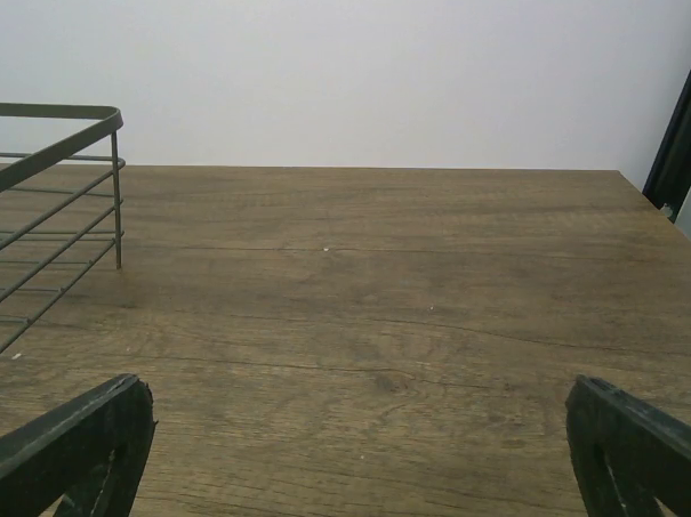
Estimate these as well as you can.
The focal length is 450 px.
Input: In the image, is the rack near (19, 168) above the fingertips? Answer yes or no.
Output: yes
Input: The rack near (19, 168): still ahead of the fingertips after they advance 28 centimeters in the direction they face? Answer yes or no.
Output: no
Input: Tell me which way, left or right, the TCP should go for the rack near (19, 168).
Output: left
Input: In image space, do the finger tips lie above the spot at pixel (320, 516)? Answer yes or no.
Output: yes
